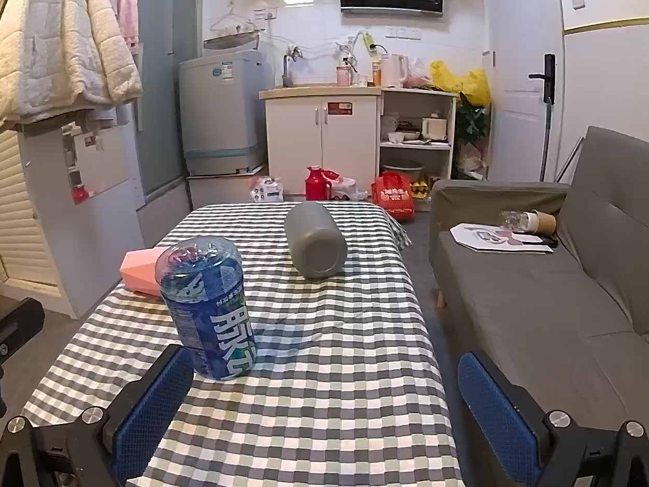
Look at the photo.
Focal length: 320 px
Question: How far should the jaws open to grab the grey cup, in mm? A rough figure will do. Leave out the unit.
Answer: 66

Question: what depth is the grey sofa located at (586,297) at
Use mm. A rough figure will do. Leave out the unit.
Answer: 655

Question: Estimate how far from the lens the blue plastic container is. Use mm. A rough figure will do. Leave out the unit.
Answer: 224

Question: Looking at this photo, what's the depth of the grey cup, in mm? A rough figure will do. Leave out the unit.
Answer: 377

